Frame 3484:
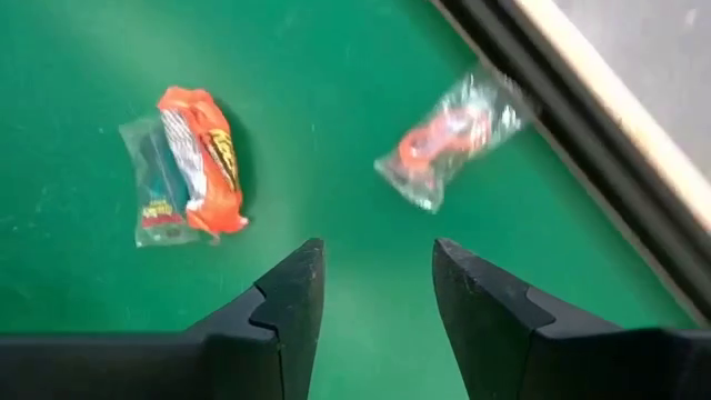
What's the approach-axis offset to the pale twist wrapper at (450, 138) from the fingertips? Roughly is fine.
Approximately 0.08 meters.
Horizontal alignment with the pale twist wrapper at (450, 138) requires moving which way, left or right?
Right.
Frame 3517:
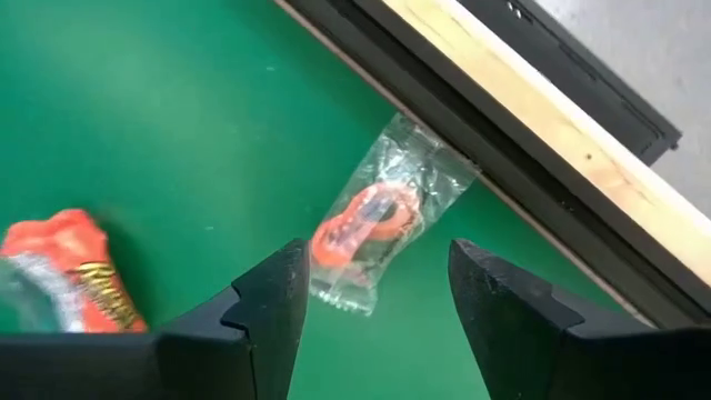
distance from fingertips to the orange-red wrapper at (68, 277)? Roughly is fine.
Approximately 0.13 meters.
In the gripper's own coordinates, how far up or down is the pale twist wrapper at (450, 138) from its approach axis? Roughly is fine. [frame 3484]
Up: 0.02 meters.
